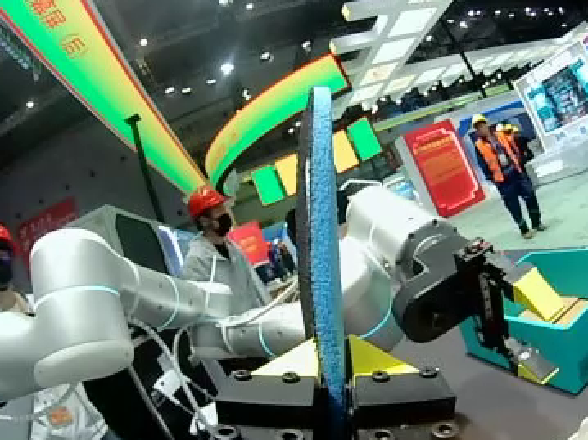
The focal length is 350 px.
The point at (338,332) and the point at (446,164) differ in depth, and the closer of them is the point at (338,332).
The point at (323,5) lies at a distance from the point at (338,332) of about 754 cm.
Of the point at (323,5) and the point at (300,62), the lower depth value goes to the point at (323,5).
